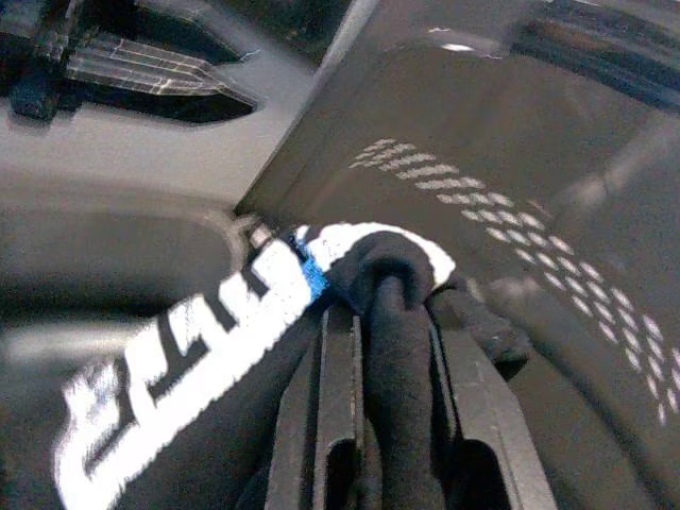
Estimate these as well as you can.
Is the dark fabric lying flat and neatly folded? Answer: No, it is bunched up and hanging at an angle.
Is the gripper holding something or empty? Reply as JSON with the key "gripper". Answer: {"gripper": "holding something"}
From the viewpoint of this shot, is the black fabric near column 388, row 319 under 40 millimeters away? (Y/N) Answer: N
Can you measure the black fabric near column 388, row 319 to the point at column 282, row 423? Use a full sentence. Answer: In the real scene, the black fabric near column 388, row 319 and the point at column 282, row 423 are separated by 29 millimeters, point to point.
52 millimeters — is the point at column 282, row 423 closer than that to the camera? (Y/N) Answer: N
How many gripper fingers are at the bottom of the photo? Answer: Two fingers
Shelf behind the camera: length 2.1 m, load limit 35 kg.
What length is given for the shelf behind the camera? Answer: The shelf behind the camera is given as 2.1 m long.
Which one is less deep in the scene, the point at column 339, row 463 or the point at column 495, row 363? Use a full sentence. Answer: In the comparison between the point at column 339, row 463 and the point at column 495, row 363, the closer to the camera is the point at column 339, row 463.
